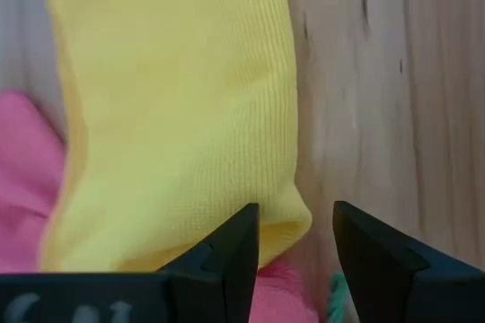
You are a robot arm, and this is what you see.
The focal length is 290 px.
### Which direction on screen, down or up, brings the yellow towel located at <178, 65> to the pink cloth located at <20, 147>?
down

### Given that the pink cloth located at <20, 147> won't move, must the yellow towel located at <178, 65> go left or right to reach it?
left

